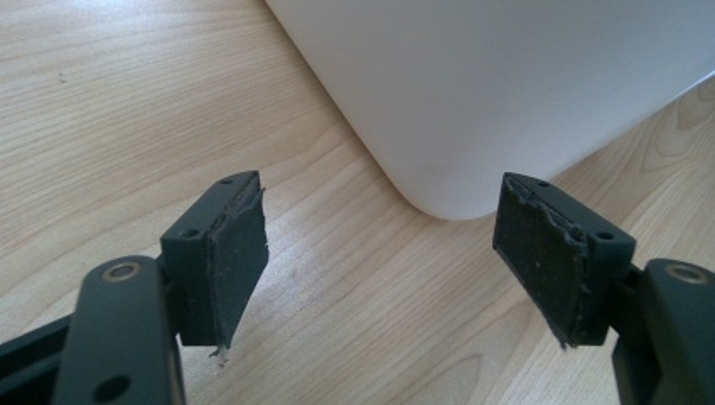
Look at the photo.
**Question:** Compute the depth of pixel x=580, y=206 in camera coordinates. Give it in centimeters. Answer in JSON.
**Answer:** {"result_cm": 8.3}

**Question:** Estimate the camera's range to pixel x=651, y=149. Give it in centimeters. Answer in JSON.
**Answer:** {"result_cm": 24.9}

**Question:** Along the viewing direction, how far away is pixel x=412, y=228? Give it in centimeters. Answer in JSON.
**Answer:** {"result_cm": 17.3}

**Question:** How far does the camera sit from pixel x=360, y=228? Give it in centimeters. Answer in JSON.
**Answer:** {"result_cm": 16.6}

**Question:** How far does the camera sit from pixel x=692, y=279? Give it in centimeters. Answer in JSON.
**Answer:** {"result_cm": 6.4}

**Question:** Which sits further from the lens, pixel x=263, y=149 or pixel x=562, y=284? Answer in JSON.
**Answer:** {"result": "pixel x=263, y=149"}

